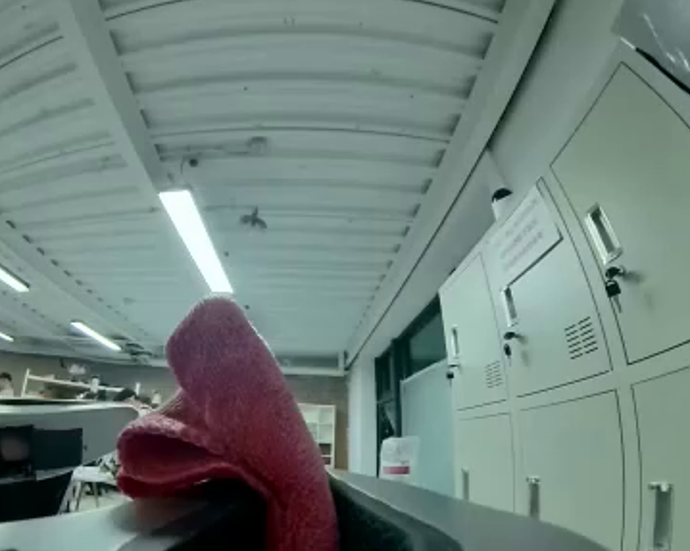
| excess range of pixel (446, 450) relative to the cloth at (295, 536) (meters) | 2.15 |
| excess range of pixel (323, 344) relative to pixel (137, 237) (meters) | 2.58 |
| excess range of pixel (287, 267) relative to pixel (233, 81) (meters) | 1.58 |
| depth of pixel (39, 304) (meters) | 2.61 |
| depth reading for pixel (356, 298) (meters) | 3.50 |
